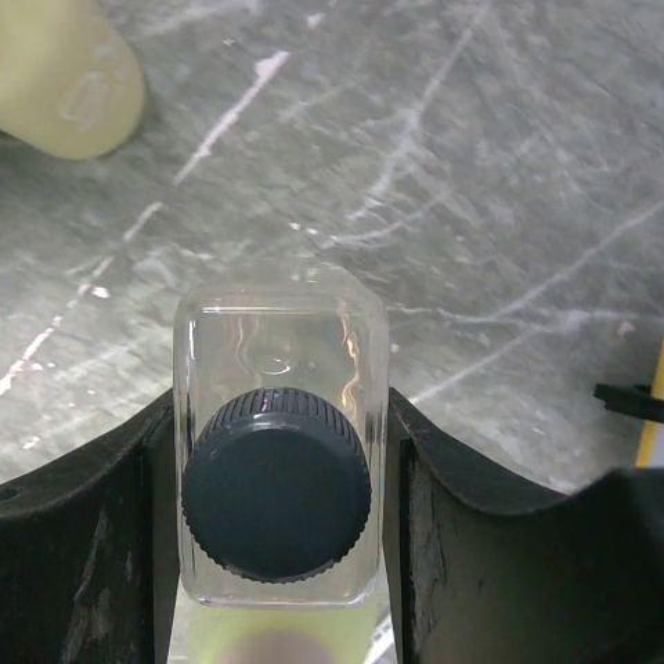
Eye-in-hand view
[request] Tell me if the black cap would slide into a 8cm opening without touching the sides.
[reply] yes
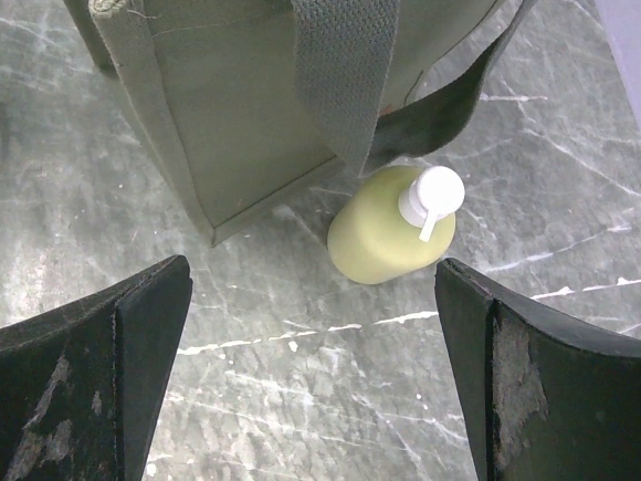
[request] Tell me if the white cap would slide into a 7cm opening without touching the sides.
[reply] yes
